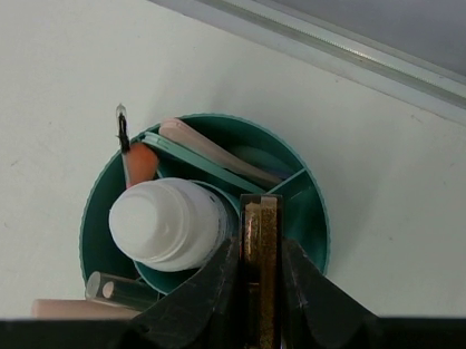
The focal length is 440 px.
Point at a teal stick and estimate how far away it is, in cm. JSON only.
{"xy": [203, 161], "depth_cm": 27.1}
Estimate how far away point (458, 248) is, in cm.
31.8
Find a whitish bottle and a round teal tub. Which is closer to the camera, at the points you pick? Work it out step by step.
Whitish bottle: at (166, 224), depth ~ 17.1 cm
Round teal tub: at (314, 206), depth ~ 26.5 cm
Compare the depths: 17.1 < 26.5
Answer: whitish bottle
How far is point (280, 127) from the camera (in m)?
0.348
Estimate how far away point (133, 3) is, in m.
0.381
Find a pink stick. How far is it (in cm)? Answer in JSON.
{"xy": [139, 161], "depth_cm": 25.3}
